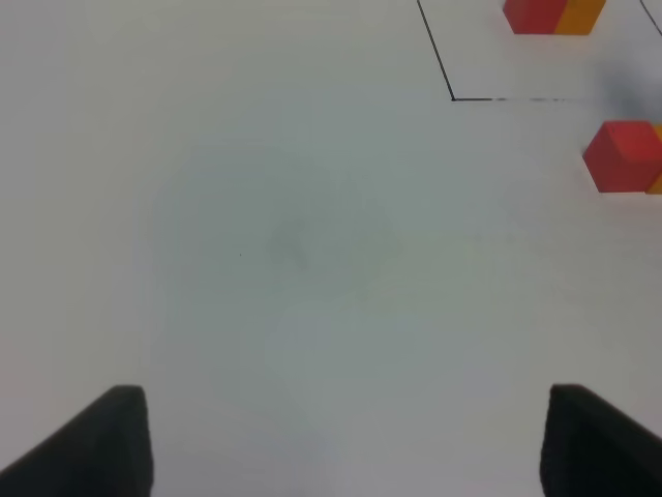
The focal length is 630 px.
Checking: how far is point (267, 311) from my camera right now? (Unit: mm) 404 mm
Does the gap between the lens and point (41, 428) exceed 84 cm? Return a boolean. false
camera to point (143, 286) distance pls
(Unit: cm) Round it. 41 cm
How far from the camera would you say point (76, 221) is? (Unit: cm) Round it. 44 cm
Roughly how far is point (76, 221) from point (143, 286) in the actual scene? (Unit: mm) 75 mm
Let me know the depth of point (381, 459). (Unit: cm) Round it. 35 cm
